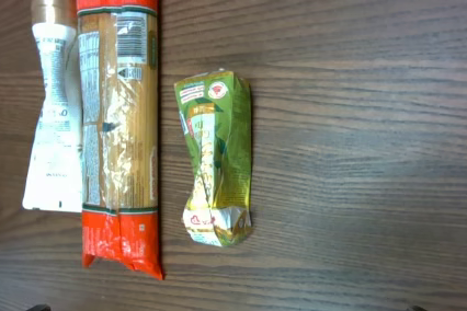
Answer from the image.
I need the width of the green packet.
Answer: Something like 5.2 cm.
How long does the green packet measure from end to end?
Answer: Approximately 13.8 cm.
